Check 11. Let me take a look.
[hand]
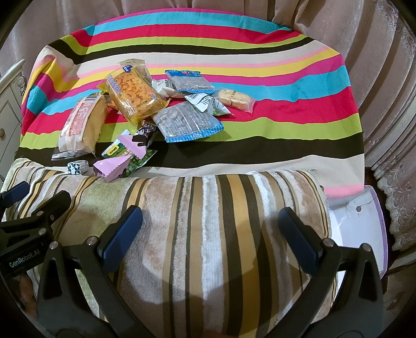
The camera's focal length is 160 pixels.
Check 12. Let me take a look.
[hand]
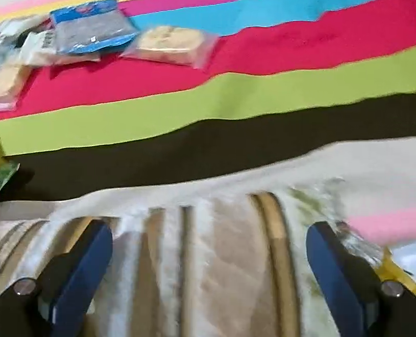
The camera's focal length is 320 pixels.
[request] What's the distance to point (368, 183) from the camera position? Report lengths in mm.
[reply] 190 millimeters
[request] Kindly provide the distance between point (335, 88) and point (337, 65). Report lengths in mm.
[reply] 28 millimeters
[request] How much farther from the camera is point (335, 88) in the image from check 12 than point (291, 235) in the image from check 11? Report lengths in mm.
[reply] 152 millimeters
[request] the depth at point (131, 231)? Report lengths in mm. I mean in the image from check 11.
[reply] 90 millimeters
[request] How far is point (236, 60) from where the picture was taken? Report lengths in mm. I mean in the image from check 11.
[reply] 411 millimeters
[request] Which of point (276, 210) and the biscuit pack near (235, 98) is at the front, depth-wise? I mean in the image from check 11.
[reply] point (276, 210)
